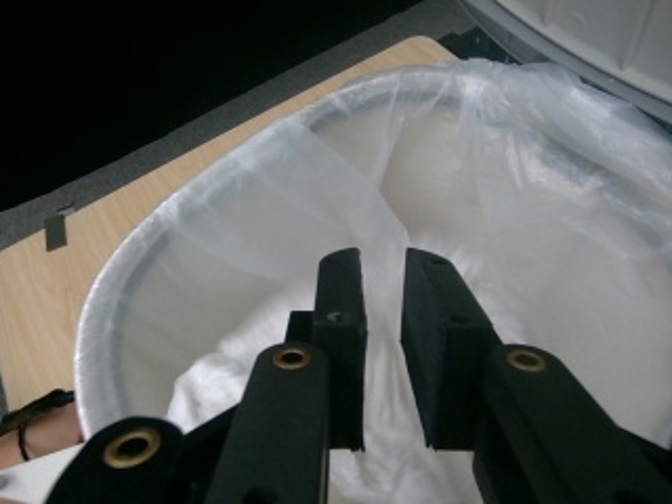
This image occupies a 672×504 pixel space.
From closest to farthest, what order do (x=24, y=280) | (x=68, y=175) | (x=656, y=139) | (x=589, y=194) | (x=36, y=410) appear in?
(x=656, y=139)
(x=589, y=194)
(x=36, y=410)
(x=24, y=280)
(x=68, y=175)

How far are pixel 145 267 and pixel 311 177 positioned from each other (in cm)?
8.0

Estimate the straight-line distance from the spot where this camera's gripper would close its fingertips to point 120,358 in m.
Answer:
0.105

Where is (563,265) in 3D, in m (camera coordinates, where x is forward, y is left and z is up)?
(0.204, -0.102, -0.006)

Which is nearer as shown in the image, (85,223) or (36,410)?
(36,410)

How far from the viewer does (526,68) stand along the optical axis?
0.183 metres

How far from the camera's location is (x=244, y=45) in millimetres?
1192

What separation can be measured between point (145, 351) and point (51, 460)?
93 millimetres

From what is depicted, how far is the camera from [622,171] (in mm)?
159

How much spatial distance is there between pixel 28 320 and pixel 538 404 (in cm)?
50.6

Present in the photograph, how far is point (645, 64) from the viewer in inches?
5.76

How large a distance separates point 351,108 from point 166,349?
13.1cm

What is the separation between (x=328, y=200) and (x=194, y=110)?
1.175 meters

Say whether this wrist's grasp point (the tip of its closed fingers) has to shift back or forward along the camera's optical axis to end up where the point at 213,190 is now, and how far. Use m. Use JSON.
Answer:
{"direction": "forward", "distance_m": 0.073}

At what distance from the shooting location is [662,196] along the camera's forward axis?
0.152 metres

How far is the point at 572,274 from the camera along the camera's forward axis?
20.3 cm

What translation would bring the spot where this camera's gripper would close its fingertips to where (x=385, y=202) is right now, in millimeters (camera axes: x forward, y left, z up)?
(120, -16, 32)

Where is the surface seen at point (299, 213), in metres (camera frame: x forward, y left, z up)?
(0.212, 0.017, 0.018)

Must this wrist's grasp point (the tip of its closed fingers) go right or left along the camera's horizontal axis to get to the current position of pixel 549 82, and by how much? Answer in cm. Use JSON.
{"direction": "right", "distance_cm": 7.1}

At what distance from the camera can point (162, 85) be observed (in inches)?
45.25

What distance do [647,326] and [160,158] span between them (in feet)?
4.182

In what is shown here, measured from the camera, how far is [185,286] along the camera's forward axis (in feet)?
0.633

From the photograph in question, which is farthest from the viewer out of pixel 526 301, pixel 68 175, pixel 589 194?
pixel 68 175

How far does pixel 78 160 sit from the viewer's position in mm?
1186

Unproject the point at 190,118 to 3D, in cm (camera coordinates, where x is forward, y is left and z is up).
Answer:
(127.4, 40.8, 37.3)

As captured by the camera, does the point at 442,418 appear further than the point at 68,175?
No

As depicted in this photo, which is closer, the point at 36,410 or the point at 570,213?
the point at 570,213
